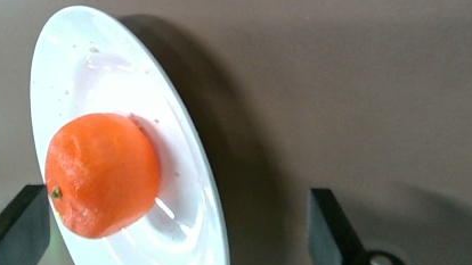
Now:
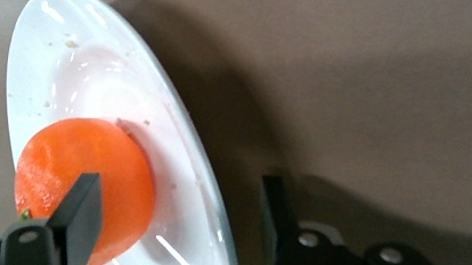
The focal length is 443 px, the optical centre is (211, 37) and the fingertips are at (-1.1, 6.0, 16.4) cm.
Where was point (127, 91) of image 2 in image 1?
[140, 93]
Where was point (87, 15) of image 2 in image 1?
[105, 30]
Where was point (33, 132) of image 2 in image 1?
[61, 123]
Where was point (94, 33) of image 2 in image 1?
[111, 44]
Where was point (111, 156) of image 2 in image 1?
[127, 149]
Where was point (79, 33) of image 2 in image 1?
[97, 42]
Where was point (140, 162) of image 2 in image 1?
[149, 152]
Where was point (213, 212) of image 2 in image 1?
[215, 204]
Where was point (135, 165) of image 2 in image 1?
[145, 155]
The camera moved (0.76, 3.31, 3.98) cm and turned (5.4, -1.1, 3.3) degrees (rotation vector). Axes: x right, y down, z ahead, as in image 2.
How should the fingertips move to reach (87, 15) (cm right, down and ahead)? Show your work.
In image 1: (105, 30)
Lens distortion: small
With the camera's turn undone = (105, 30) rotated by (-5.4, 1.1, -3.3) degrees = (115, 78)
Disparity in y = 78 − 15 = 63 px
Pixels from centre = 78 − 37 = 41 px
Depth = (focal length × move down − pixels from centre × move ahead) / disparity = (443 × 3.31 − 41 × 3.98) / 63 = (1466.33 − 163.18) / 63 = 1303.15 / 63 = 20.7 cm
Right of the camera = (x − centre x) × depth / focal length = (87 − 211) × 20.7 / 443 = -5.8 cm
Down from the camera = (y − centre y) × depth / focal length = (15 − 37) × 20.7 / 443 = -1.0 cm
From the fingertips = (right, down, depth) − fingertips = (-5.8, -1.0, 20.7) − (-1.1, 6.0, 16.4) = (-4.7, -7.0, 4.3) cm
Between the fingers? no
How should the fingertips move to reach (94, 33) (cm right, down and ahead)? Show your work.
In image 1: (111, 44)
Lens distortion: small
With the camera's turn undone = (111, 44) rotated by (-5.4, 1.1, -3.3) degrees = (121, 91)
Disparity in y = 91 − 33 = 58 px
Pixels from centre = 91 − 37 = 54 px
Depth = (focal length × move down − pixels from centre × move ahead) / disparity = (443 × 3.31 − 54 × 3.98) / 58 = (1466.33 − 214.92) / 58 = 1251.41 / 58 = 21.6 cm
Right of the camera = (x − centre x) × depth / focal length = (94 − 211) × 21.6 / 443 = -5.7 cm
Down from the camera = (y − centre y) × depth / focal length = (33 − 37) × 21.6 / 443 = -0.2 cm
From the fingertips = (right, down, depth) − fingertips = (-5.7, -0.2, 21.6) − (-1.1, 6.0, 16.4) = (-4.6, -6.2, 5.2) cm
Between the fingers? no
